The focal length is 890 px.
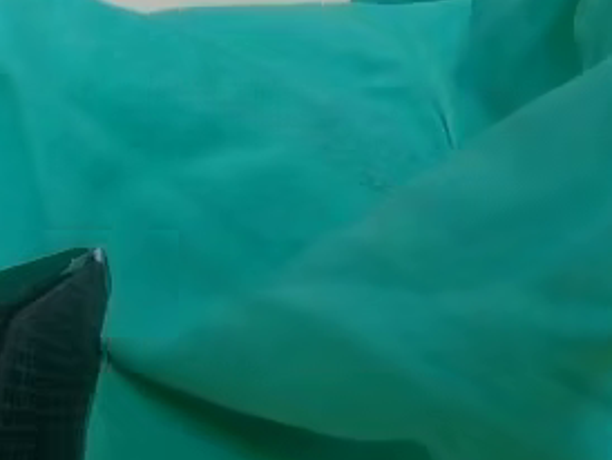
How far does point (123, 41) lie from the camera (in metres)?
0.127

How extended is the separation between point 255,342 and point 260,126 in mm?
47

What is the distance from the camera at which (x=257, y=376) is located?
0.091 m

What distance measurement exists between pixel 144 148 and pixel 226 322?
38mm

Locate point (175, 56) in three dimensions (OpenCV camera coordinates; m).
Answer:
(-0.019, -0.026, 0.130)

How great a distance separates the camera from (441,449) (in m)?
0.080

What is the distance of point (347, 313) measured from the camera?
8.5cm

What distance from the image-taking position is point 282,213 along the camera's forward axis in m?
0.123

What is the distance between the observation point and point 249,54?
14.1 cm

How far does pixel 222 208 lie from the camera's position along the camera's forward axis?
0.403ft

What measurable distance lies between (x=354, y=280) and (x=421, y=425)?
0.015 m

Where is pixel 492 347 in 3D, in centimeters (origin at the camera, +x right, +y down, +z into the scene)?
(1.6, 1.0, 7.5)

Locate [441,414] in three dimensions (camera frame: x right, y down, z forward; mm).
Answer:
(12, 16, 78)

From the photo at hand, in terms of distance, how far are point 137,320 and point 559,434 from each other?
0.171ft

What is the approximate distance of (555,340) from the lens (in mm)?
71

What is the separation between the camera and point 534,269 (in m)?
0.074
